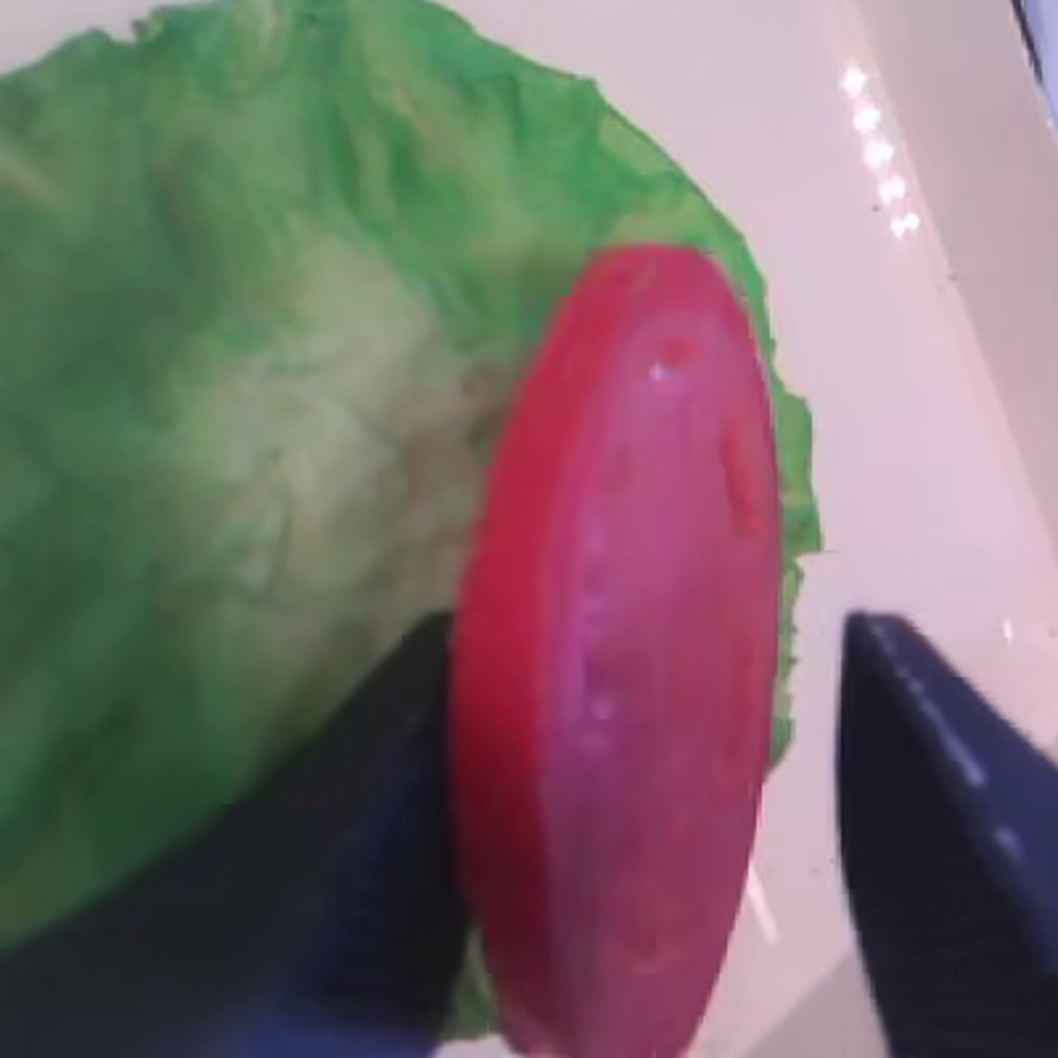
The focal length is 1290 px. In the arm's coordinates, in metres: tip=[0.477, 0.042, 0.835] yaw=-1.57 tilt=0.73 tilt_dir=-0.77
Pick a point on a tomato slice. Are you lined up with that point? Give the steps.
Tomato slice: at (617, 823)
Spot straight below the gripper: (669, 663)
Offset right in the image ≈ -0.011 m
Offset up in the image ≈ -0.011 m
Image right, in the arm's axes = (cos(yaw), sin(yaw)) = (cos(-1.57), sin(-1.57)) = (0.001, -1.000)
Image up, in the arm's axes = (-sin(yaw), cos(yaw)) = (1.000, 0.001)
Move = offset right × image right + offset up × image up = -0.011 × (0.001, -1.000) + (-0.011) × (1.000, 0.001) = (-0.011, 0.011) m
Target = tip + move = (0.477, 0.042) + (-0.011, 0.011) = (0.466, 0.053) m
Distance to move = √((-0.011)² + 0.011²) = 0.016 m
Lined up (within 0.02 m)? 0.016 < 0.02, so yes
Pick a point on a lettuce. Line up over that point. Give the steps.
Lettuce: at (152, 506)
Spot straight below the gripper: (669, 663)
Offset right in the image ≈ -0.039 m
Offset up in the image ≈ 0.015 m
Image right, in the arm's axes = (cos(yaw), sin(yaw)) = (cos(-1.57), sin(-1.57)) = (0.001, -1.000)
Image up, in the arm's axes = (-sin(yaw), cos(yaw)) = (1.000, 0.001)
Move = offset right × image right + offset up × image up = -0.039 × (0.001, -1.000) + 0.015 × (1.000, 0.001) = (0.015, 0.039) m
Target = tip + move = (0.477, 0.042) + (0.015, 0.039) = (0.492, 0.081) m
Distance to move = √(0.015² + 0.039²) = 0.042 m
Already lined up (within 0.02 m)? 0.042 ≥ 0.02, so no
